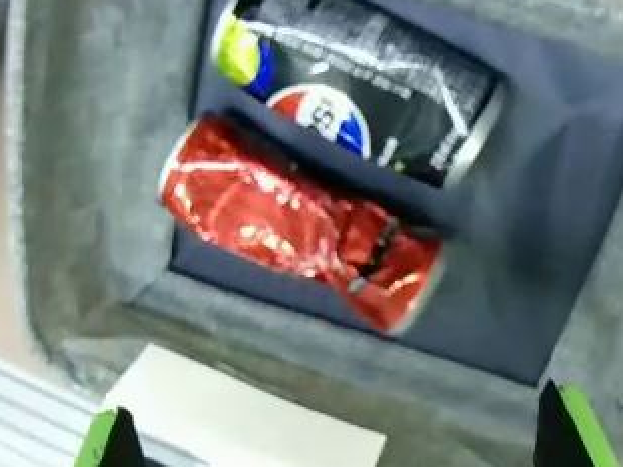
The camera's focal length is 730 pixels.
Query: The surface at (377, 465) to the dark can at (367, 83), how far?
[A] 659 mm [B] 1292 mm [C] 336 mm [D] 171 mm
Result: D
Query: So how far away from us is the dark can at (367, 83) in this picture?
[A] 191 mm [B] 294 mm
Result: B
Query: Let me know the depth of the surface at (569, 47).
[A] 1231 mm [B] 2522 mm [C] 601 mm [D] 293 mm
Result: D
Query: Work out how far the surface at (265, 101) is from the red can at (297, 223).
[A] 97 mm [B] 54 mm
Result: B
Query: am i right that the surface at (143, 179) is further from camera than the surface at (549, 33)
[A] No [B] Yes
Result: B
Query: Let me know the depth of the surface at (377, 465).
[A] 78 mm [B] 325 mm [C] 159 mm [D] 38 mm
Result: B
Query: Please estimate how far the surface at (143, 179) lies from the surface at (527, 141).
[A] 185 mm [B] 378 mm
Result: A
